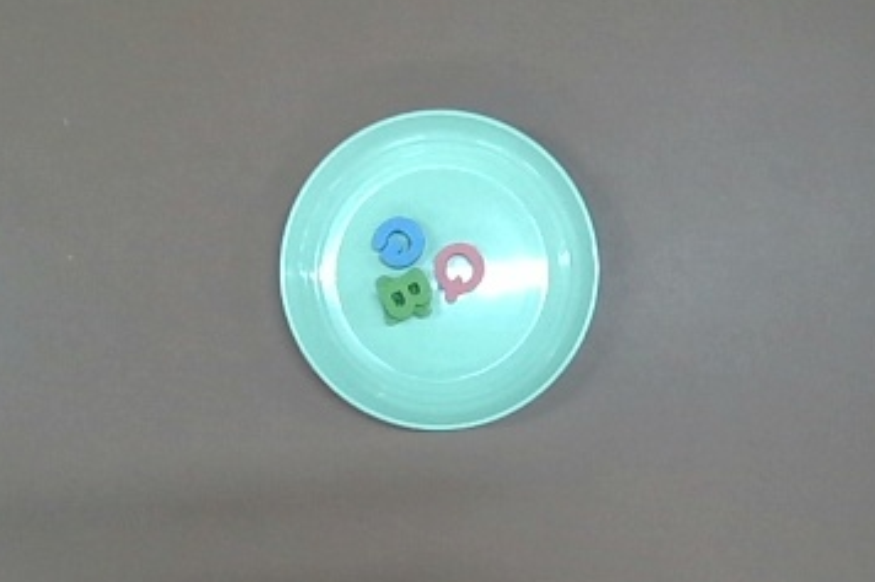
I'm wondering whether the mint green plate @ (453, 367) is less wide than 100 millimeters. Yes or no?
=> no
How far is the mint green plate @ (453, 367) from where the picture was taken? Reply in plain English.
=> Roughly 611 millimeters.
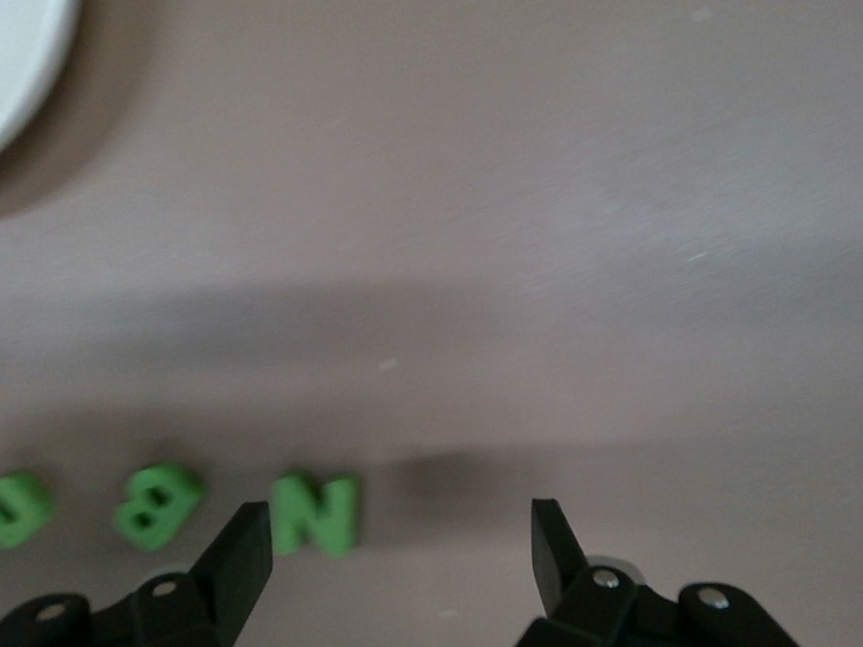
I'm wondering whether the small green letter @ (166, 492) is less wide than 50 millimeters. Yes or no?
=> yes
How far is the small green letter @ (166, 492) from where the picture was taken? Reply in plain English.
=> Roughly 210 millimeters.
